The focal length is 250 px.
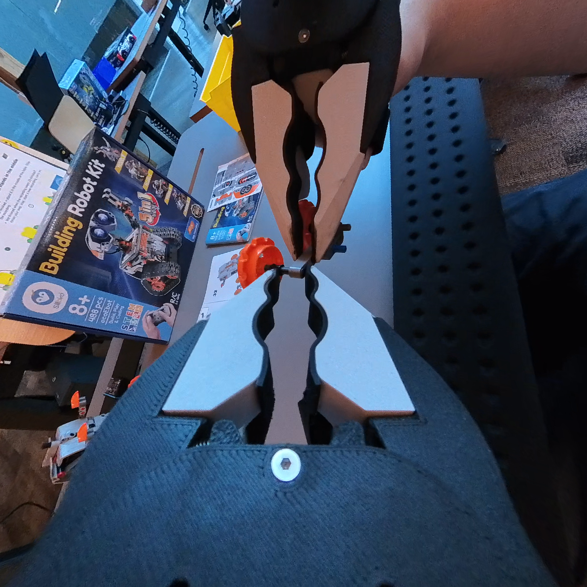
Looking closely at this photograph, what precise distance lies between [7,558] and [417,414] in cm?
72.6

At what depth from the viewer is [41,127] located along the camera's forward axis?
3.119 metres

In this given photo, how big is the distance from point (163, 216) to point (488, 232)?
51.6 cm

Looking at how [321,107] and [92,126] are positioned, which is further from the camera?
[92,126]

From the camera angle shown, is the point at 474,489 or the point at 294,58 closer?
the point at 474,489

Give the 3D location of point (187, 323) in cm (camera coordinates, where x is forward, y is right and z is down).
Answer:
(47.0, -20.3, 5.7)

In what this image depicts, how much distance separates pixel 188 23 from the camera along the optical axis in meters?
4.094

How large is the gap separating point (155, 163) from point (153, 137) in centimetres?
71.7

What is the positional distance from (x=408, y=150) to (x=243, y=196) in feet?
1.031

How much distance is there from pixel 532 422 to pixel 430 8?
0.941ft

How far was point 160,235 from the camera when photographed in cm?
47.6

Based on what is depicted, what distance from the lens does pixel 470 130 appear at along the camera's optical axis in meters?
0.268

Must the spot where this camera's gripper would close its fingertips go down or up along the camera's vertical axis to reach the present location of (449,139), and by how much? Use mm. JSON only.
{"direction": "up", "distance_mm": 159}

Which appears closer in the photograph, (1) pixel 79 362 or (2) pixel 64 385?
(2) pixel 64 385

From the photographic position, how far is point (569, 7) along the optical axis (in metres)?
0.161

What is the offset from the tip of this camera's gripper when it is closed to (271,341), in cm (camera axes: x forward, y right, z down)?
(19.5, -3.0, 8.2)

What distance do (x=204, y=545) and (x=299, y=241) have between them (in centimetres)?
13.7

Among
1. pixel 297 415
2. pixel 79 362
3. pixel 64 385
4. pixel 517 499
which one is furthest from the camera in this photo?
pixel 79 362

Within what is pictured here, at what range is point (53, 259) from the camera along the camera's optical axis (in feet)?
1.142

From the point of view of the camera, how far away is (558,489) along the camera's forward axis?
244 mm

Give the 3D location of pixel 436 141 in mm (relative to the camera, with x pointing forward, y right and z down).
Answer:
(285, 166, -176)

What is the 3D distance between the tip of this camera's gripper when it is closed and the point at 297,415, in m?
0.212

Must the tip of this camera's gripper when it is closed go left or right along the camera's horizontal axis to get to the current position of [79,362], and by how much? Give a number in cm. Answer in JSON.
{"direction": "left", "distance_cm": 135.2}

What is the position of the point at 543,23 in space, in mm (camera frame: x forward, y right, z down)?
(167, 169, -183)

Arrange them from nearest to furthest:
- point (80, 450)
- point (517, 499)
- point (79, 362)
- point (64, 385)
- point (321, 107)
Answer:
point (321, 107), point (517, 499), point (80, 450), point (64, 385), point (79, 362)

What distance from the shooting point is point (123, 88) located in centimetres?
198.3

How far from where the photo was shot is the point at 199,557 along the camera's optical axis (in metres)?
0.039
